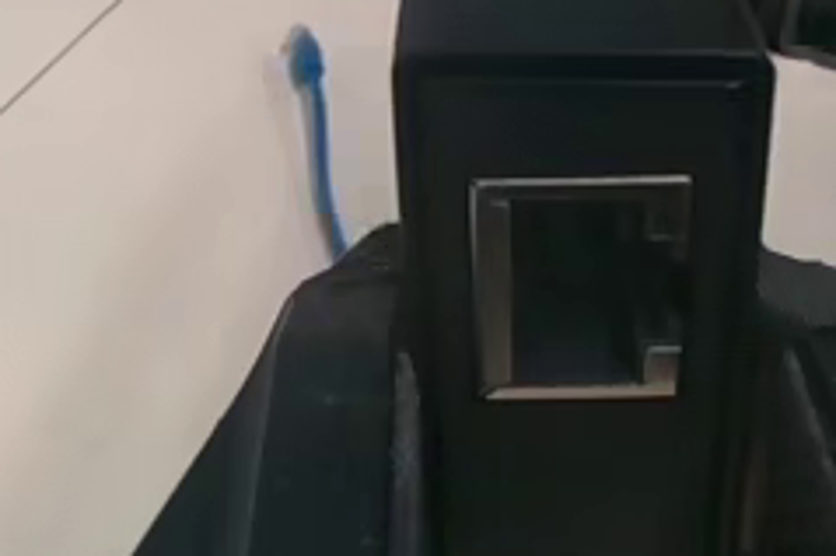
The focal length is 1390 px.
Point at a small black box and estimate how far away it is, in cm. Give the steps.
Location: (578, 71)
Opposite edges: (407, 305), (757, 305)
Apparent size = 757 - 407 = 350 px
True size ≈ 2.0 cm
Distance = focal length · true size / apparent size = 1390 · 2.0 / 350 = 7.9 cm
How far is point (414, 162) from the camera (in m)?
0.076
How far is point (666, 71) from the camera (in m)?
0.073
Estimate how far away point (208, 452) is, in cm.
7.0
